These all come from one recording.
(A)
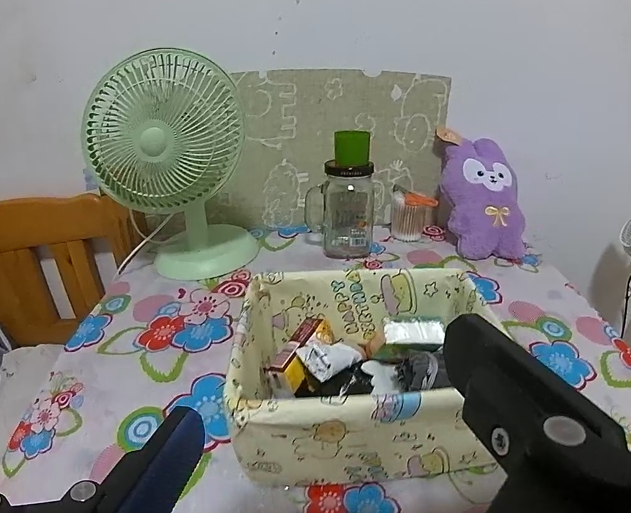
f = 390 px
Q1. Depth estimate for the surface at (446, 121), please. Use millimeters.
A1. Its depth is about 624mm.

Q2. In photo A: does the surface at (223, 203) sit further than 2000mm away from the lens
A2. no

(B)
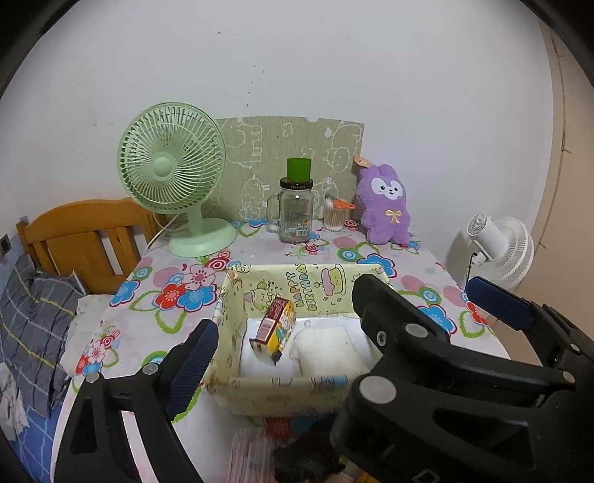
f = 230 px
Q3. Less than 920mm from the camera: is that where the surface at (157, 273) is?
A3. yes

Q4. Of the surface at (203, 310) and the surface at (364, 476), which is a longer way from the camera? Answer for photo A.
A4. My answer is the surface at (203, 310).

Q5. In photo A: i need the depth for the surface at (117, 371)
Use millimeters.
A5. Depth: 362mm.

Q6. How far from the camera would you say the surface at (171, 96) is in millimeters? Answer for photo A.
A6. I'd say 392mm.

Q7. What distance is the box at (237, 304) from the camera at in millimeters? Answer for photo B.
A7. I'd estimate 263mm.

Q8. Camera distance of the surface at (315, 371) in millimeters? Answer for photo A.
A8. 273mm.

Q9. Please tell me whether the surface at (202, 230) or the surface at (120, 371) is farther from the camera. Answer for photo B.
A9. It would be the surface at (202, 230).

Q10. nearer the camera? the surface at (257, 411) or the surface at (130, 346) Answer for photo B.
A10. It's the surface at (257, 411).

